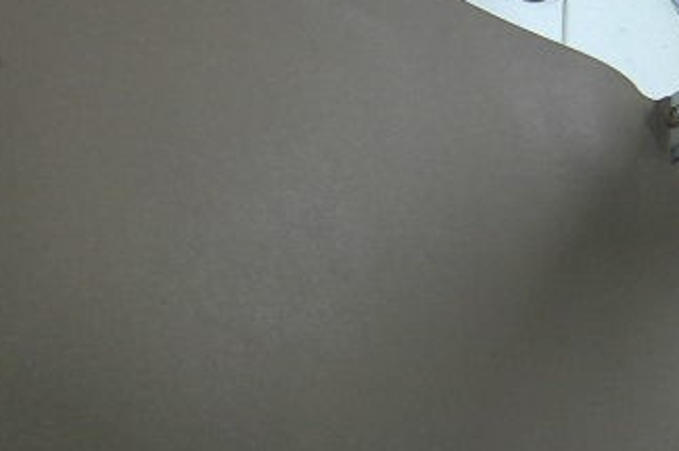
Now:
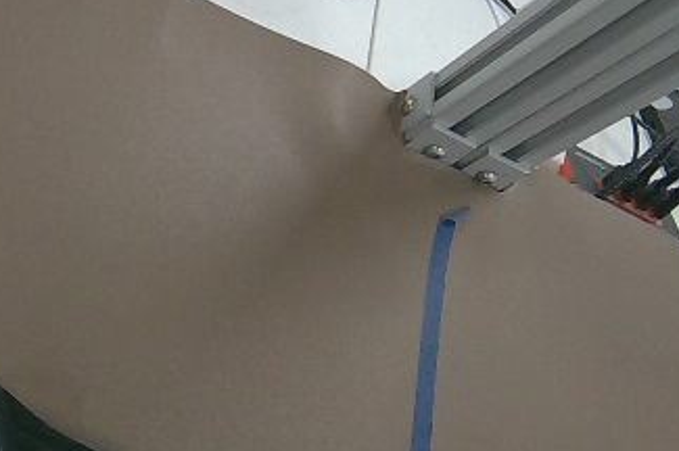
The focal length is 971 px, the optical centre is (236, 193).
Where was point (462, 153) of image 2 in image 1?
out of view
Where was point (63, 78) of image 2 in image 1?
[284, 72]
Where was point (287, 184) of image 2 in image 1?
[548, 209]
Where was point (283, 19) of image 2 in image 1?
hidden
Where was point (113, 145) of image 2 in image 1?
[348, 155]
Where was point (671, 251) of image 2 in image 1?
out of view
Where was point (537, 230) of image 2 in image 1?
out of view
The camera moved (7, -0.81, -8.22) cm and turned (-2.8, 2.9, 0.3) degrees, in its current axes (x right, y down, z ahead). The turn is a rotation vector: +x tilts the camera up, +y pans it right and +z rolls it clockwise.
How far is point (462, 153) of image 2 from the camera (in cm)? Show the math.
Match in image 1: out of view, so can't triangulate
Estimated depth ≈ 46.3 cm
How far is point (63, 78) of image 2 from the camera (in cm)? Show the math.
Match in image 1: (284, 72)
Lens distortion: small
Without the rotation = (284, 72) rotated by (2.8, -2.9, -0.3) degrees = (234, 24)
Shift in x = 234 - 63 = 171 px
Pixels from centre = 234 - 236 = -2 px
Depth = (focal length × move right - pixels from centre × move ahead) / shift = (971 × 7 - (-2) × (-8.22)) / 171 = (6797 - 16.44) / 171 = 6780.56 / 171 = 39.7 cm
